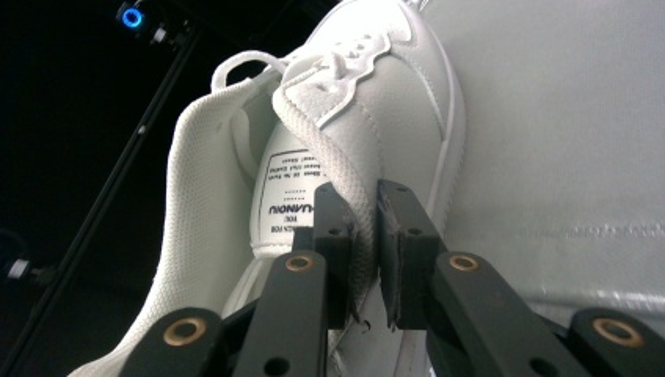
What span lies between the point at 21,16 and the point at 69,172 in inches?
18.11

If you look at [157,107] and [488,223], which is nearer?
[488,223]

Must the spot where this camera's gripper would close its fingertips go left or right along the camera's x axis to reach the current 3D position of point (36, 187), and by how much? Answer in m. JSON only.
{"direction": "left", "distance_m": 0.889}

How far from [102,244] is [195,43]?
756 millimetres

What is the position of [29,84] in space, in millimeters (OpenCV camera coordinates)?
(-893, -311, 1000)

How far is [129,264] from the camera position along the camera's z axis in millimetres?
1152

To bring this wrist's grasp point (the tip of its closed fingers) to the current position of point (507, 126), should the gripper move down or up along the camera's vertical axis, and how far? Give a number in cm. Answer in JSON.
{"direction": "up", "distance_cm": 4.1}

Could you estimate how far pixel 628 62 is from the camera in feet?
0.466

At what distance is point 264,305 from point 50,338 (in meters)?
1.348

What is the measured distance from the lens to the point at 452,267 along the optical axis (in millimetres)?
69

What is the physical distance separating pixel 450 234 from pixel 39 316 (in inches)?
51.00

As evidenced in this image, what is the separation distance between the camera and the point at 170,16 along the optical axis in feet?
3.742

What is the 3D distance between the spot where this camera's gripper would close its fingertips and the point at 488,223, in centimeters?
8.2

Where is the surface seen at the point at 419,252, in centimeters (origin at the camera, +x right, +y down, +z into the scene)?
(2.0, 1.4, 7.8)

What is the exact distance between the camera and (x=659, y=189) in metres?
0.116

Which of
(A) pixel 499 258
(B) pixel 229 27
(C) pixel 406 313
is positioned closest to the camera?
(C) pixel 406 313

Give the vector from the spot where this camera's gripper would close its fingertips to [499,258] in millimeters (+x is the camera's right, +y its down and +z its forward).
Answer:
(65, 22, 37)

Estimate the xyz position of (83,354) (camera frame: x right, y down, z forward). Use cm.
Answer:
(-78.7, 52.5, 107.5)

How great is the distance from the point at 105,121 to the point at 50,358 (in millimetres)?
749

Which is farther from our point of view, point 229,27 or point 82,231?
point 229,27

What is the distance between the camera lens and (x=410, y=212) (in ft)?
0.288

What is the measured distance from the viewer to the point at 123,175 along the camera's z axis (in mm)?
1127

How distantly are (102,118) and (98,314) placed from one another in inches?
25.23

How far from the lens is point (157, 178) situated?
119.7cm

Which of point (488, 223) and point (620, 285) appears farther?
point (488, 223)

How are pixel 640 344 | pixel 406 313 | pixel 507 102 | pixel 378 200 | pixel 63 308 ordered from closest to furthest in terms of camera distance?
pixel 640 344 → pixel 406 313 → pixel 378 200 → pixel 507 102 → pixel 63 308

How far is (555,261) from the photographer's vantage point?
0.428 ft
